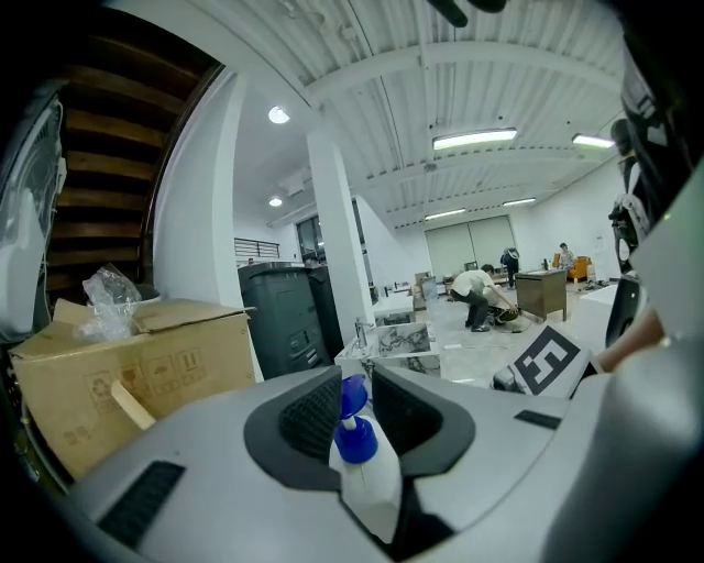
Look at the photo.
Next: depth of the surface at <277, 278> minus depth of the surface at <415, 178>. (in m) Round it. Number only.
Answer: -1.8
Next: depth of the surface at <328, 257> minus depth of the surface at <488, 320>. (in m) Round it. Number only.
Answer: -1.1
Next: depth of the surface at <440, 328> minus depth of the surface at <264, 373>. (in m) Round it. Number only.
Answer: 2.1
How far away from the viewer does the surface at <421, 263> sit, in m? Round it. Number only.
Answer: 4.7
